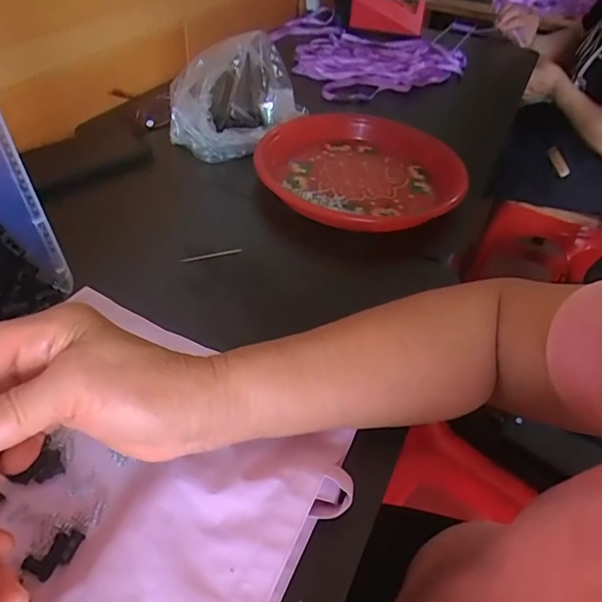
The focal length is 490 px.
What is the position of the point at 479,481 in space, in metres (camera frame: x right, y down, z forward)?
(0.235, 0.238, 0.652)

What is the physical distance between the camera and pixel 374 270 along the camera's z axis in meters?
0.53

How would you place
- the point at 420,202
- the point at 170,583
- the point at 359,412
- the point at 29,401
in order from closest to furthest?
the point at 29,401 → the point at 170,583 → the point at 359,412 → the point at 420,202

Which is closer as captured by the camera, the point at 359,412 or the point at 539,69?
the point at 359,412

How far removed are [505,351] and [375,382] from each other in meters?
0.09

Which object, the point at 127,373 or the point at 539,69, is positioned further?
the point at 539,69

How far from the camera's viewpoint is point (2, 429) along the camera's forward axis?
0.713 ft

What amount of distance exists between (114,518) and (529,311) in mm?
292

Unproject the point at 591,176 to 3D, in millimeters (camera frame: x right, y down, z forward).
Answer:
(613, -262, 1044)

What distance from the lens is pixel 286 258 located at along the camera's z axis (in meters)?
0.56

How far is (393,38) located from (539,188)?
45.7 centimetres

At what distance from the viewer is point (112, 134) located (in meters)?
0.60

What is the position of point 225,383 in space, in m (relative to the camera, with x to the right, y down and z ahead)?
(-0.039, 0.043, 0.258)

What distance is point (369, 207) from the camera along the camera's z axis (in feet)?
1.79

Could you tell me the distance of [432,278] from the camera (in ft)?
1.74

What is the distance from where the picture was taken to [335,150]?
62.0 cm

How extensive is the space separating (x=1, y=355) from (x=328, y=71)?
2.324ft

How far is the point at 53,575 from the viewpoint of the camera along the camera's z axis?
0.26m

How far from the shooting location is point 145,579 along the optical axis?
0.25 metres

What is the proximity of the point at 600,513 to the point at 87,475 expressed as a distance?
280 millimetres

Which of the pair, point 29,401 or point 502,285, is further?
point 502,285

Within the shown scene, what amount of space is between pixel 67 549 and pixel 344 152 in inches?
19.98

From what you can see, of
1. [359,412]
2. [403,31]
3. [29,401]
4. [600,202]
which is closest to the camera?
[29,401]
